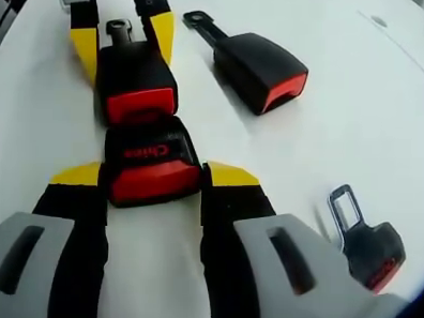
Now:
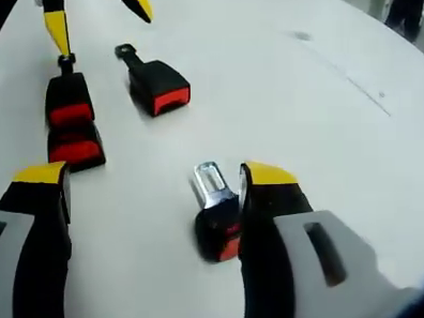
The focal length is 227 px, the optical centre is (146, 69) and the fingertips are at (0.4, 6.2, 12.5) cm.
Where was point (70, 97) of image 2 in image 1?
[138, 78]
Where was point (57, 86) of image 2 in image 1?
[112, 60]
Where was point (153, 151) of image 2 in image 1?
[262, 163]
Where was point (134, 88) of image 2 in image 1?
[224, 70]
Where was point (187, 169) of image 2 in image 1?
[310, 194]
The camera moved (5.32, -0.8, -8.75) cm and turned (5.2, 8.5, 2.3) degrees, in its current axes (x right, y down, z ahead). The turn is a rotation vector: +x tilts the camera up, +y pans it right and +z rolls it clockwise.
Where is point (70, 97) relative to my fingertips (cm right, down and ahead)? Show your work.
In image 1: (138, 78)
Lens distortion: too large to triangulate
Estimated depth: about 22.7 cm
Right of the camera: about -8.0 cm
Down from the camera: about 3.0 cm
From the fingertips = (right, down, depth) - fingertips = (-8.0, 3.0, 22.7) - (0.4, 6.2, 12.5) = (-8.4, -3.2, 10.2) cm
Would the fingertips close on that exact spot? no
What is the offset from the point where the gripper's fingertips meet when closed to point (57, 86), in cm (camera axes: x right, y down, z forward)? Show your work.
In image 1: (112, 60)
Lens distortion: too large to triangulate
Estimated depth: about 24.9 cm
Right of the camera: about -10.3 cm
Down from the camera: about 2.0 cm
From the fingertips = (right, down, depth) - fingertips = (-10.3, 2.0, 24.9) - (0.4, 6.2, 12.5) = (-10.7, -4.2, 12.4) cm
Would the fingertips close on that exact spot? no
